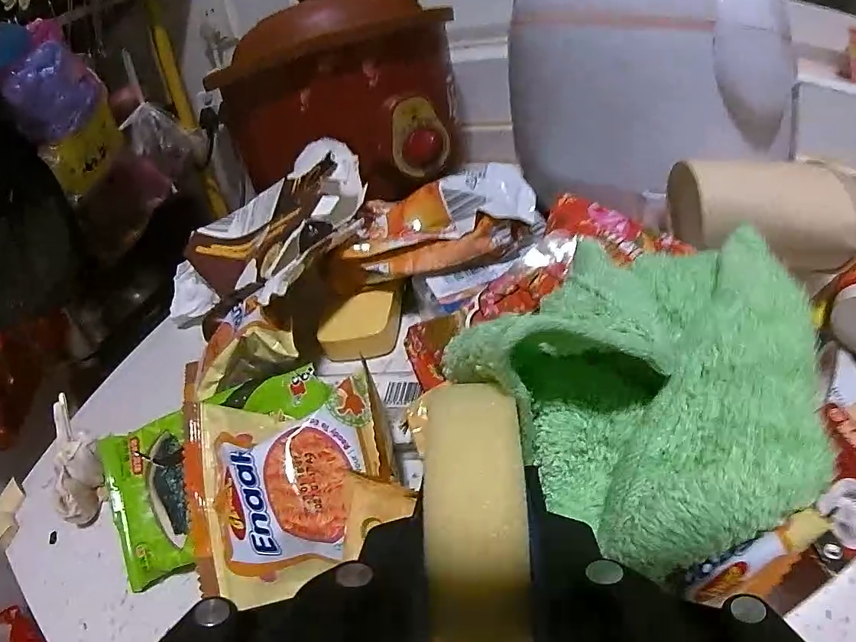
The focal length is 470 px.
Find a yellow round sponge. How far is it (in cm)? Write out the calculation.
Position in the image: (478, 530)
Edges: (423, 543), (529, 538)
Size in the image = √((529 - 423)² + (543 - 538)²) = 106 px
Physical size ≈ 2.0 cm
Depth = focal length · physical size / size in the image = 470 · 2.0 / 106 = 8.9 cm
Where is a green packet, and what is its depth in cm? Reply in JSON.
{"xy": [149, 491], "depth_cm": 18.0}
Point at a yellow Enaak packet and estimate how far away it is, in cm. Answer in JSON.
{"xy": [286, 491], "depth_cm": 15.6}
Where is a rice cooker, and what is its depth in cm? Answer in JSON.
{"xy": [646, 63], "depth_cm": 19.4}
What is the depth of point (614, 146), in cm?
23.3
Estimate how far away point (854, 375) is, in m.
0.20
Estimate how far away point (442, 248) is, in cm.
25.5
